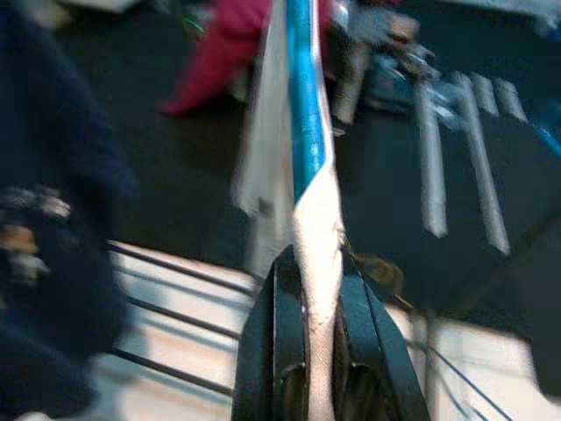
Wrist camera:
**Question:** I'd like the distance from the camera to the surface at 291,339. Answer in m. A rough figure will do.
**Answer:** 0.07 meters.

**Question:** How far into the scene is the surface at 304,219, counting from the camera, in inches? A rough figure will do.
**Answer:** 3 inches.

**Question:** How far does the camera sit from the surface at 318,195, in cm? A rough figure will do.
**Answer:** 8 centimeters.

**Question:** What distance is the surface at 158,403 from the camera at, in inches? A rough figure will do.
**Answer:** 30 inches.

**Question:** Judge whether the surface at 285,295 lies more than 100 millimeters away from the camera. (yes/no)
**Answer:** No.

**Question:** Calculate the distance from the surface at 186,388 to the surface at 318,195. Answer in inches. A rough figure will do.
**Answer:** 32 inches.

